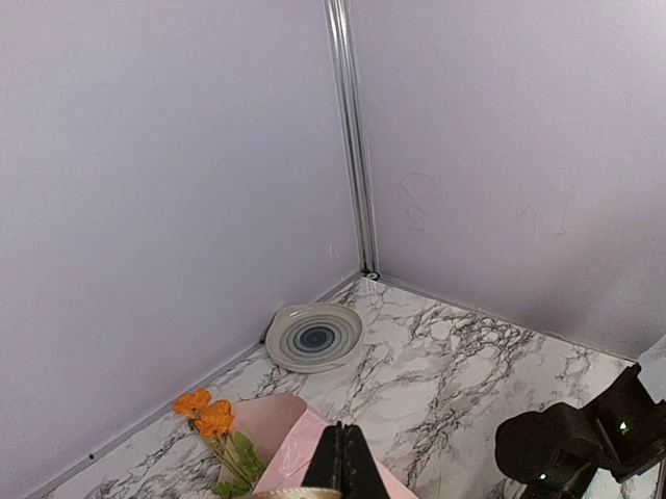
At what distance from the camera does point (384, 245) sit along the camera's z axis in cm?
85.3

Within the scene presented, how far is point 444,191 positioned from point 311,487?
674 mm

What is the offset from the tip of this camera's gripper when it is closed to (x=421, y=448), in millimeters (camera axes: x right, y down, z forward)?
(111, 208, 329)

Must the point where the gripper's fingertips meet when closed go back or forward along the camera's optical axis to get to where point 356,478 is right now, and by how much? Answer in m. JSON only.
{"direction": "back", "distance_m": 0.028}

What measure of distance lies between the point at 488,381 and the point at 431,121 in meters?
0.479

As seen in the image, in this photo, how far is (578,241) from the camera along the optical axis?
0.520 m

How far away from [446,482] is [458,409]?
12.4 centimetres

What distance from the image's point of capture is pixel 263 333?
0.698 m

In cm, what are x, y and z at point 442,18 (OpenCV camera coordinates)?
(18.4, -42.5, 50.9)

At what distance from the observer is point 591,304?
538 millimetres

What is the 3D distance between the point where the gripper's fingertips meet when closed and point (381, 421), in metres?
0.430

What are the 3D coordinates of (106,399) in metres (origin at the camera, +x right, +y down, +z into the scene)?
(-0.389, 0.239, 0.466)

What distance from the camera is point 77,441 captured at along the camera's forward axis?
16.76 inches

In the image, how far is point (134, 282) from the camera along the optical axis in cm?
48.4

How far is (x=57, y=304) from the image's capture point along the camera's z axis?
39.4cm

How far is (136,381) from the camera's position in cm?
50.6

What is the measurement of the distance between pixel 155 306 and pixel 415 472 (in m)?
0.463

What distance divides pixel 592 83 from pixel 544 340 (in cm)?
44.4

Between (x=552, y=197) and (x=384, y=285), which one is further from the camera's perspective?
(x=384, y=285)

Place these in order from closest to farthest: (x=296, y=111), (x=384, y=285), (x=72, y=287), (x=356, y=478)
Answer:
(x=356, y=478), (x=72, y=287), (x=296, y=111), (x=384, y=285)

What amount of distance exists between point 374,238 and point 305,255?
20.1 cm

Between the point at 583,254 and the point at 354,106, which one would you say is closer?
the point at 583,254

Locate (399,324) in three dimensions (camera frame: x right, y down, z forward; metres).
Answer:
(0.115, 0.132, 0.665)

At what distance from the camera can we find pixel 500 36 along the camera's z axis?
1.512ft

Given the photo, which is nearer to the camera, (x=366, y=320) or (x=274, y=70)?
(x=274, y=70)

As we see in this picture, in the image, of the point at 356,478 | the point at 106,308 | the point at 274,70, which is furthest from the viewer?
the point at 274,70

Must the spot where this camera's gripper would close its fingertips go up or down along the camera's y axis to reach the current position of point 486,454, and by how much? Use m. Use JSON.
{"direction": "down", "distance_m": 0.211}
